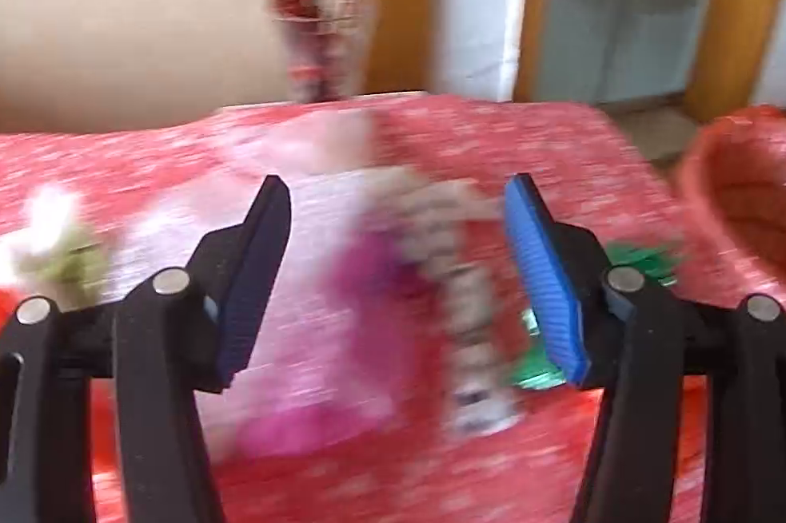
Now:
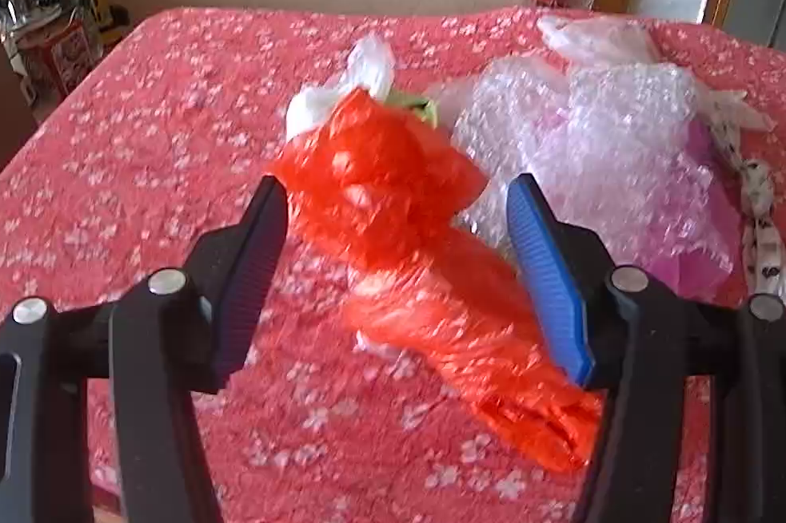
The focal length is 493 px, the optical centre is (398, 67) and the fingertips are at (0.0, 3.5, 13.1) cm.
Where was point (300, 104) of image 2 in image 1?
out of view
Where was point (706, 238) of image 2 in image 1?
[337, 387]
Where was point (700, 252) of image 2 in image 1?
[327, 405]
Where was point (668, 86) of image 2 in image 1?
[334, 207]
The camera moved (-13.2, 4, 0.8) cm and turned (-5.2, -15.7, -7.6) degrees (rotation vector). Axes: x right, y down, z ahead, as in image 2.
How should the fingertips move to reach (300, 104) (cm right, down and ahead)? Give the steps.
In image 1: out of view, so can't triangulate
Estimated depth ≈ 25.4 cm
Right of the camera = (x − centre x) × depth / focal length = (300 − 398) × 25.4 / 493 = -5.0 cm
Down from the camera = (y − centre y) × depth / focal length = (104 − 67) × 25.4 / 493 = 1.9 cm
From the fingertips = (right, down, depth) − fingertips = (-5.0, 1.9, 25.4) − (0.0, 3.5, 13.1) = (-5.0, -1.6, 12.3) cm
Is that point where the fingertips would close? no
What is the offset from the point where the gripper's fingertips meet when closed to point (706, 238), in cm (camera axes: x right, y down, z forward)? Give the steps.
In image 1: (337, 387)
Lens distortion: too large to triangulate
Estimated depth ≈ 18.0 cm
Right of the camera ≈ 13.8 cm
Down from the camera ≈ 7.7 cm
From the fingertips = (right, down, depth) − fingertips = (13.8, 7.7, 18.0) − (0.0, 3.5, 13.1) = (13.8, 4.2, 4.9) cm
Is that point where the fingertips would close? no
